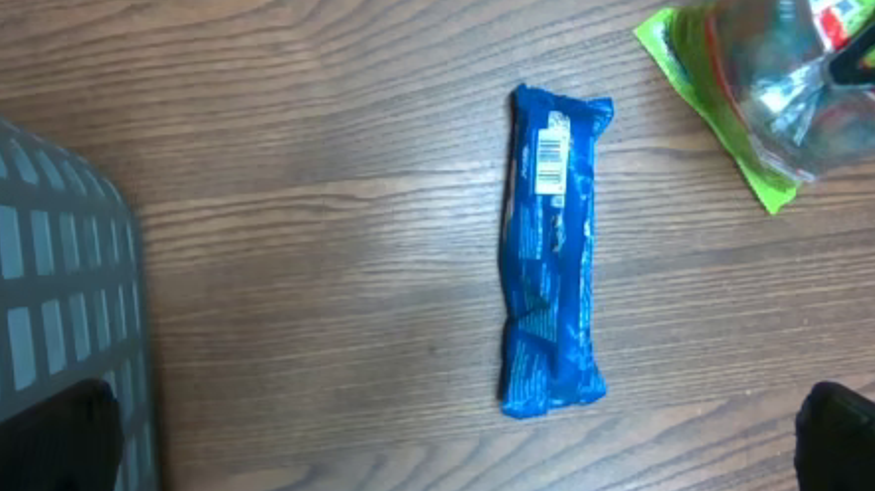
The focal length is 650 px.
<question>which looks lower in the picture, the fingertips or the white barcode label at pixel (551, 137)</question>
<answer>the fingertips</answer>
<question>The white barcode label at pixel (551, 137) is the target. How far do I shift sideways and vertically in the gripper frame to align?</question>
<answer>5.8 cm to the right and 6.3 cm down</answer>
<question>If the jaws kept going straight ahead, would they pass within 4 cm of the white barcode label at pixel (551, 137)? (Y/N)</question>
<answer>N</answer>
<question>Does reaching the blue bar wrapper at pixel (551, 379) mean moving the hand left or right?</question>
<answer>right</answer>
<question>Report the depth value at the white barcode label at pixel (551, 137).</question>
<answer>37.0 cm</answer>
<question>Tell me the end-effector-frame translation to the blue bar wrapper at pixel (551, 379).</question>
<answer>5.8 cm to the right, 18.7 cm down and 21.2 cm forward</answer>
